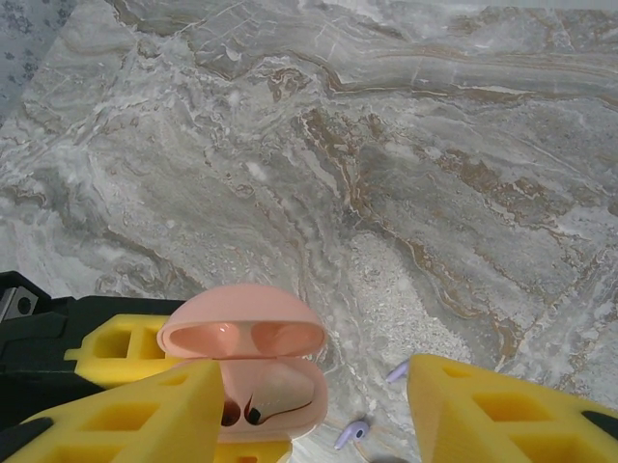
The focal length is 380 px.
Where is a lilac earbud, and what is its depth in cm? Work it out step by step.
Location: (357, 429)
Edges: (336, 440), (368, 424)
Size in the image = √((368 − 336)² + (440 − 424)²) = 36 px
Physical size ≈ 2.9 cm
Distance = focal length × physical size ÷ size in the image = 380 × 2.9 ÷ 36 = 30.6 cm
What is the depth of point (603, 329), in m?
0.290
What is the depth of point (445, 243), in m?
0.342
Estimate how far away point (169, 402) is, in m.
0.069
